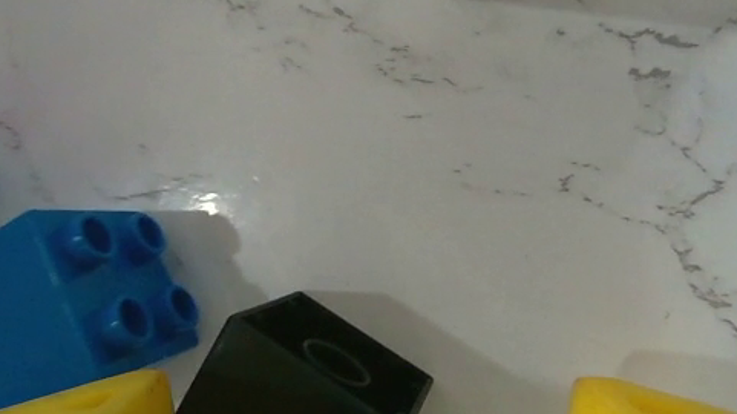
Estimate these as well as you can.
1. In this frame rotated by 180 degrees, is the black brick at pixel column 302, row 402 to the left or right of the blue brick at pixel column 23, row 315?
left
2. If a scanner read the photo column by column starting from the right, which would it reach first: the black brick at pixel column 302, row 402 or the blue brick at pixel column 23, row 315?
the black brick
